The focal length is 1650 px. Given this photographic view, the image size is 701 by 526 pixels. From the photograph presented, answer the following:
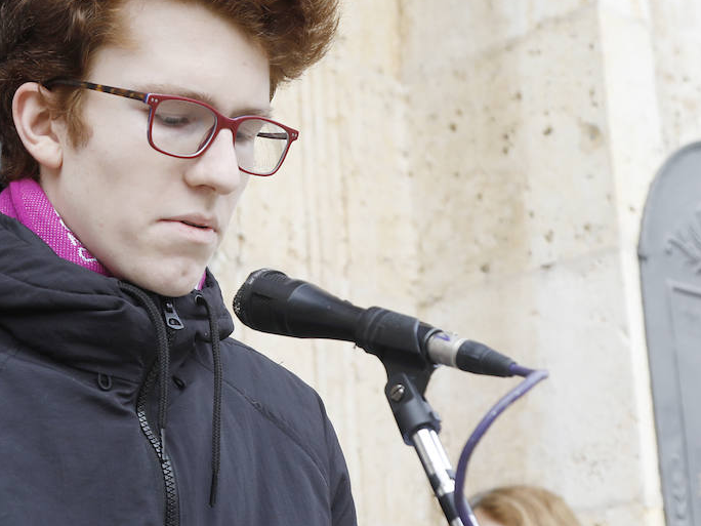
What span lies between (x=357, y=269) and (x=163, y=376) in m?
2.10

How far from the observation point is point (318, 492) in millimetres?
1769

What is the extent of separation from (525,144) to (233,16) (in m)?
2.09

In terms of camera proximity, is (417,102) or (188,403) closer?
(188,403)

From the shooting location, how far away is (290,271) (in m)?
3.43

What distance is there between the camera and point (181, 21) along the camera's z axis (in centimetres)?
164

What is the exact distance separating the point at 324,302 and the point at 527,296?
2.02 metres

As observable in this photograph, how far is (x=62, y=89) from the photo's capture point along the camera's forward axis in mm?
1649

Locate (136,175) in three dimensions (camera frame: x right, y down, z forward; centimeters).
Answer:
(-21, -8, 159)

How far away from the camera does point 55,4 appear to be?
5.41 ft

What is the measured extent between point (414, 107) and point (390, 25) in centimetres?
22

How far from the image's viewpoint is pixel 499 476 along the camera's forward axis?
360cm

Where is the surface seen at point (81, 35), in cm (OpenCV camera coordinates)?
(-27, -22, 163)

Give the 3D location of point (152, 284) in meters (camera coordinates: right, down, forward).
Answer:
(-0.19, 0.02, 1.58)

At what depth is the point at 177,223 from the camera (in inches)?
62.6

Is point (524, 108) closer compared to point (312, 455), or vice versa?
point (312, 455)

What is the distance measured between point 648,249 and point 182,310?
2.07m

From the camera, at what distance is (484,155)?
12.4 feet

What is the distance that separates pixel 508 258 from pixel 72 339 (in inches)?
88.0

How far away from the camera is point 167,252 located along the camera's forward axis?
1.59 m

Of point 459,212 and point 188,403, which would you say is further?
point 459,212
